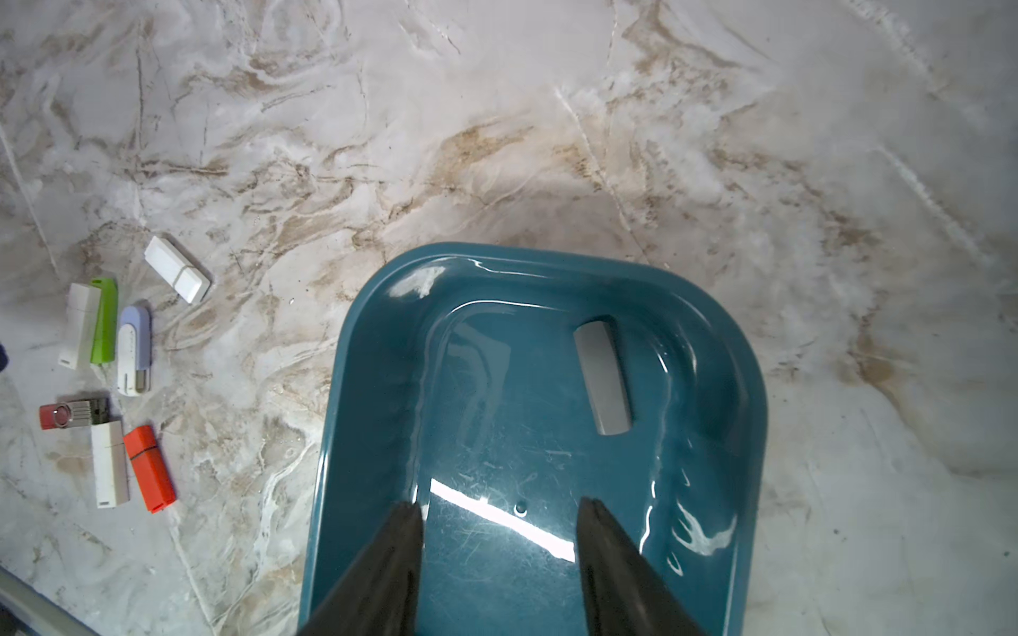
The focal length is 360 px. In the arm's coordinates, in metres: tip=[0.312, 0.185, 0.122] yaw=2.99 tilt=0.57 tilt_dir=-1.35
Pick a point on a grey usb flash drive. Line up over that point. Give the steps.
Grey usb flash drive: pixel (602, 377)
Spot straight below the gripper: (546, 430)
Offset right in the image ≈ 0.029 m
Offset up in the image ≈ 0.028 m
Image right, in the arm's axes = (cos(yaw), sin(yaw)) = (cos(2.99), sin(2.99)) = (-0.989, 0.151)
Image up, in the arm's axes = (-sin(yaw), cos(yaw)) = (-0.151, -0.989)
Move = offset right × image right + offset up × image up = 0.029 × (-0.989, 0.151) + 0.028 × (-0.151, -0.989) = (-0.033, -0.023) m
New position = tip + move = (0.312, 0.185) + (-0.033, -0.023) = (0.279, 0.162) m
Distance to move = √((-0.033)² + (-0.023)²) = 0.040 m
Lined up to begin with (within 0.02 m)? 0.040 ≥ 0.02, so no
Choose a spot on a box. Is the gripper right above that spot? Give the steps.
Box: pixel (496, 413)
Spot straight below the gripper: (546, 430)
Offset right in the image ≈ -0.027 m
Offset up in the image ≈ 0.007 m
Image right, in the arm's axes = (cos(yaw), sin(yaw)) = (cos(2.99), sin(2.99)) = (-0.989, 0.151)
Image up, in the arm's axes = (-sin(yaw), cos(yaw)) = (-0.151, -0.989)
Move = offset right × image right + offset up × image up = -0.027 × (-0.989, 0.151) + 0.007 × (-0.151, -0.989) = (0.026, -0.011) m
New position = tip + move = (0.312, 0.185) + (0.026, -0.011) = (0.338, 0.174) m
Distance to move = √(0.026² + (-0.011)²) = 0.028 m
Lined up (within 0.02 m)? 0.028 ≥ 0.02, so no
